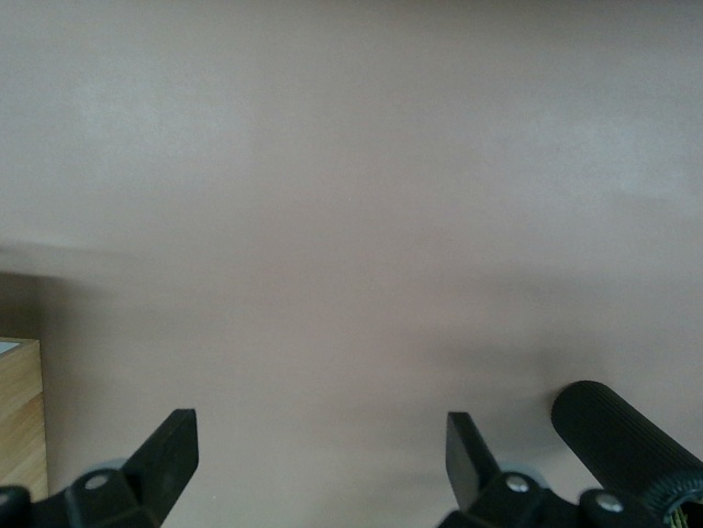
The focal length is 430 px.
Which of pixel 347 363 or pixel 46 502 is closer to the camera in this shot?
pixel 46 502

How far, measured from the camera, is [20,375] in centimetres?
53.0

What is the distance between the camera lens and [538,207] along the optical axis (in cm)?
53.2

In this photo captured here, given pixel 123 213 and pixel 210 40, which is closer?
pixel 210 40

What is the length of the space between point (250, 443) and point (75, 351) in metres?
0.27

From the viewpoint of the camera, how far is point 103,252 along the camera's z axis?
535 mm

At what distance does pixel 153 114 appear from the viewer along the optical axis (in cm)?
50.3

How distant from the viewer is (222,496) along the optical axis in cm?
61.0

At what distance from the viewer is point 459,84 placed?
0.50 m

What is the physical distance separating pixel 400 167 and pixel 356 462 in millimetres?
411

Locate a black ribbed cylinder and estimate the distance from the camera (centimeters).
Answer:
(626,439), 46.4 centimeters

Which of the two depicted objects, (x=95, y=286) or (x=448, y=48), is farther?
(x=95, y=286)

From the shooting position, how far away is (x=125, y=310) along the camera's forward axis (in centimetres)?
55.1

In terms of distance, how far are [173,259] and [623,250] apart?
0.58 metres

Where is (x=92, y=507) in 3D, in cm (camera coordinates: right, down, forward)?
(-6.0, 5.5, 9.6)

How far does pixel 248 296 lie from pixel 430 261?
0.779ft

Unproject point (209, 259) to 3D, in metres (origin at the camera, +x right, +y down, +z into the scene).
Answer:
(-0.184, -0.008, 0.539)

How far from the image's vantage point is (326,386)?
577 mm
